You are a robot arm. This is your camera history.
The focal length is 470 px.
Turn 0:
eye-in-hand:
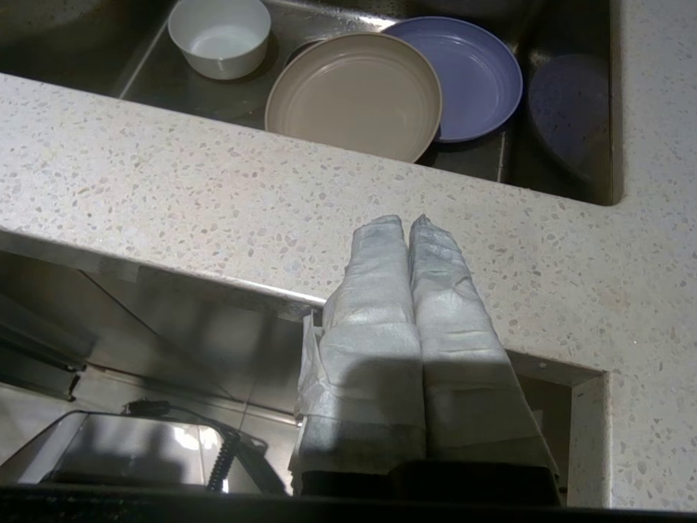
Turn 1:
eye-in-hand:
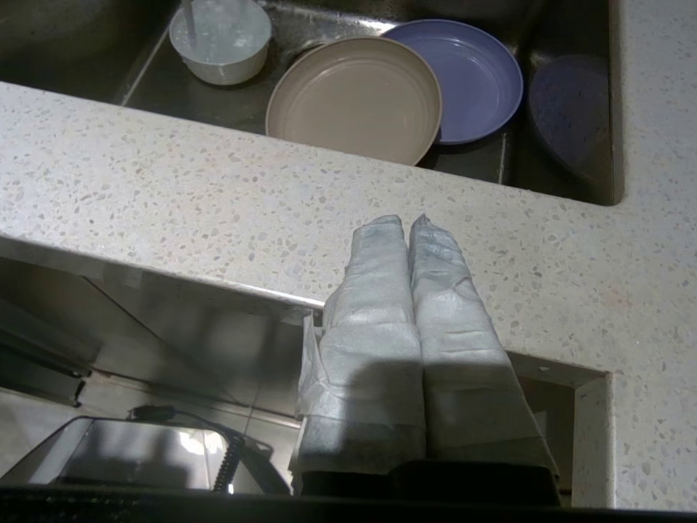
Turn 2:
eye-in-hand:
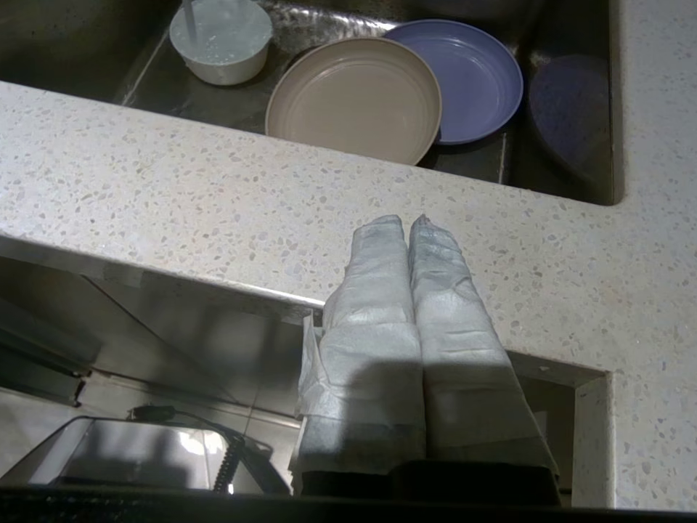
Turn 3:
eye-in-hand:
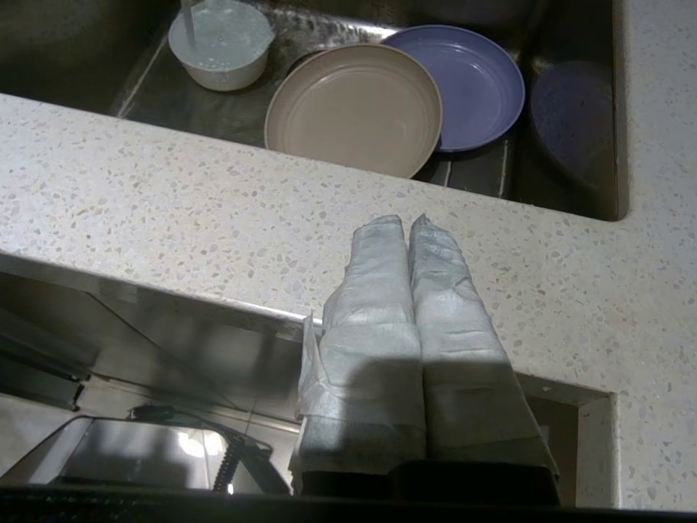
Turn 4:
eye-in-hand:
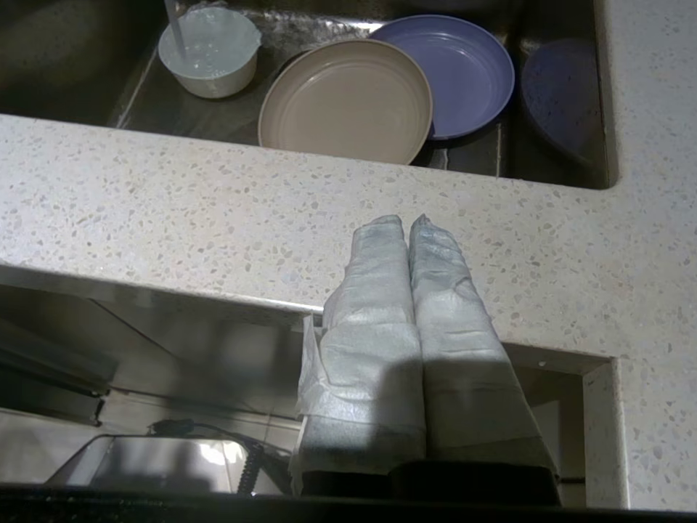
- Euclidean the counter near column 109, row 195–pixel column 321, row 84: 329 millimeters.
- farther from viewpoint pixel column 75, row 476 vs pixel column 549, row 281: Pixel column 75, row 476.
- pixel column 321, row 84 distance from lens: 533 millimeters.
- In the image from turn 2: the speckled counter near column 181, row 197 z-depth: 258 millimeters.
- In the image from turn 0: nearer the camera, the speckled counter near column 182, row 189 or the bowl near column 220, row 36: The speckled counter.
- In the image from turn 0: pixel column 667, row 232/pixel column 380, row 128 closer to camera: Pixel column 667, row 232.
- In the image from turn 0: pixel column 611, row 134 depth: 290 millimeters.
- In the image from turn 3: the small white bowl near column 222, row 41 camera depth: 550 millimeters.
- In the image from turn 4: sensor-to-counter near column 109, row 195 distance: 267 millimeters.
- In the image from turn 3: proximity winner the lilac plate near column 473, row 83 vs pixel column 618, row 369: Pixel column 618, row 369.
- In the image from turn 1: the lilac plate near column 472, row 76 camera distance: 557 millimeters.
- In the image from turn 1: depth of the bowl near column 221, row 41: 554 millimeters.
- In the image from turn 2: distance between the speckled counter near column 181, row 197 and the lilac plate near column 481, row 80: 426 millimeters.
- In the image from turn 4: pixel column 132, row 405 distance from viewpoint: 966 millimeters.
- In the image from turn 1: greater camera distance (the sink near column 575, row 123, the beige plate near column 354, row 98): The beige plate.
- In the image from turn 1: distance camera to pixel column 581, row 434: 232 millimeters.
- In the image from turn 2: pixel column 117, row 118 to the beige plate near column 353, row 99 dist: 295 millimeters.
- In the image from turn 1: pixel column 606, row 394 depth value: 220 millimeters.
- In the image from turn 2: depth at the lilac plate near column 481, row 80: 553 millimeters.
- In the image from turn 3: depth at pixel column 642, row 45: 310 millimeters.
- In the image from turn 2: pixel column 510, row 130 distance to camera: 520 millimeters.
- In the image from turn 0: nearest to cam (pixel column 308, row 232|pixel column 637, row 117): Pixel column 308, row 232.
